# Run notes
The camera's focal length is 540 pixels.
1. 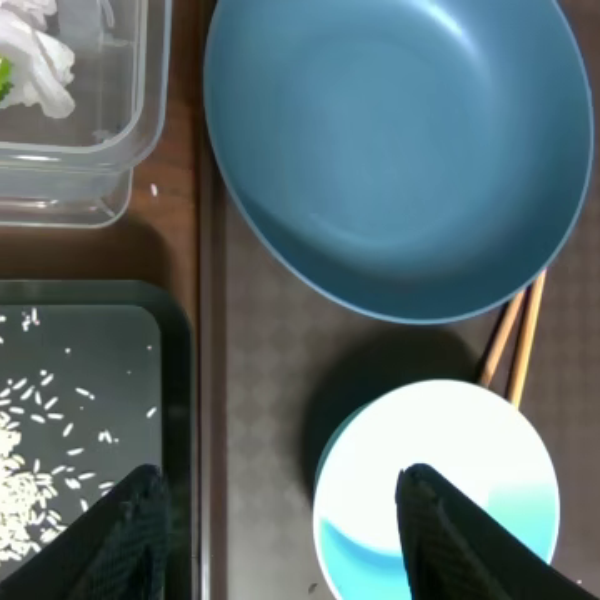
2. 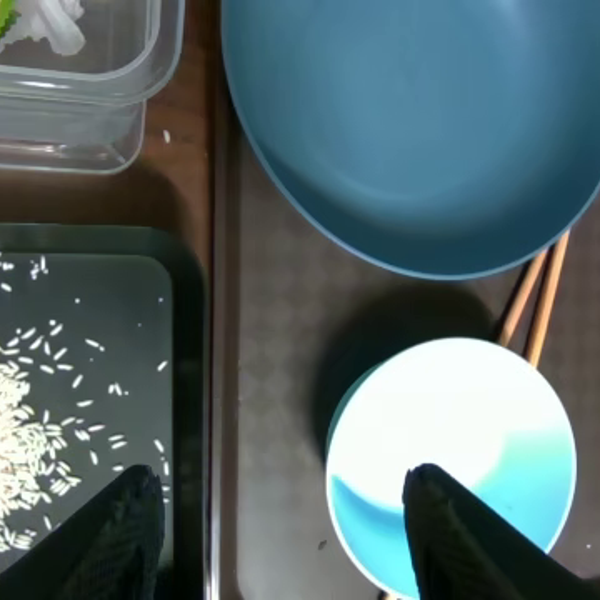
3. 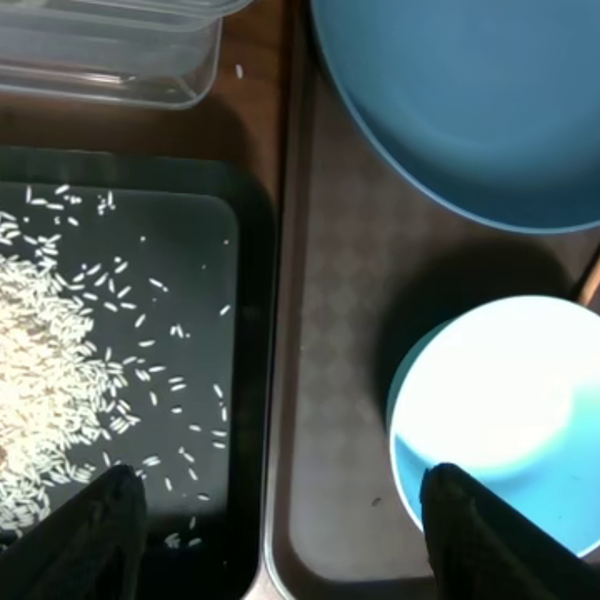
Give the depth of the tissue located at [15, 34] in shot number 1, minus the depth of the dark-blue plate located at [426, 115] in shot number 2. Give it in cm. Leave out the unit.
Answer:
-8.7
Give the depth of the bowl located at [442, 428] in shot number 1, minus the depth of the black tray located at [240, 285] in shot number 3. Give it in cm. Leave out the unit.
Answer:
3.7
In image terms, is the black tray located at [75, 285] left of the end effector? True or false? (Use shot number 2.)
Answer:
True.
